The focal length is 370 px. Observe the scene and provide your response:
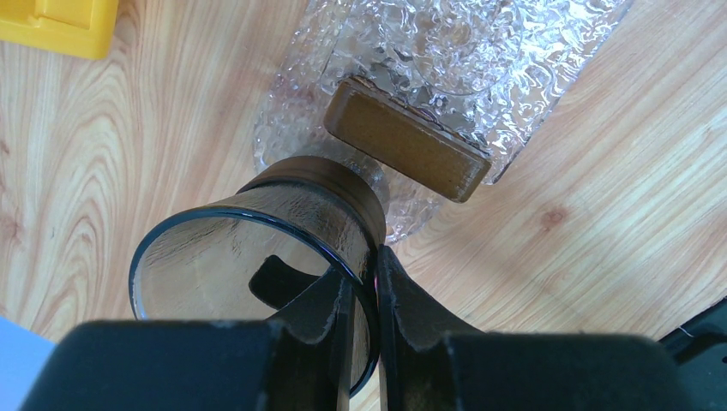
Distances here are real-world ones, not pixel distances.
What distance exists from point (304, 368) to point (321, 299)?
0.045 m

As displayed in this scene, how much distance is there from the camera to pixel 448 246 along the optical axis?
0.234 m

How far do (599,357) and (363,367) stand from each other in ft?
0.319

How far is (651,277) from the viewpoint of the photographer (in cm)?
22.3

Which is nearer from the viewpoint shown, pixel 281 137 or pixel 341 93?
pixel 341 93

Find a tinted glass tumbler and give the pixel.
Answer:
[249,248]

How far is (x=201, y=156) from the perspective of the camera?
0.233 meters

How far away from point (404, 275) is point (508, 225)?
0.135 m

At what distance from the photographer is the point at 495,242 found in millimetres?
228

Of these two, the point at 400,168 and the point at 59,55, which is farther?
the point at 59,55

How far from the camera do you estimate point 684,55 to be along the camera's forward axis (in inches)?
6.80

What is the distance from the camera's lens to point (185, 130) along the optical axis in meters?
0.226

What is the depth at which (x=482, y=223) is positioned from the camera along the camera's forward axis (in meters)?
0.224

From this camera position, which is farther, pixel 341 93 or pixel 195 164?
pixel 195 164

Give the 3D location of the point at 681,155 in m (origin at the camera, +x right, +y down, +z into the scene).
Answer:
(0.163, -0.028, 0.191)

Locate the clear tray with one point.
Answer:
[447, 51]

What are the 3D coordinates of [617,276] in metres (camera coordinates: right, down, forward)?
(0.152, 0.041, 0.226)

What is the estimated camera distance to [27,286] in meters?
0.306

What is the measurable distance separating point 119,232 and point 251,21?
0.600 feet
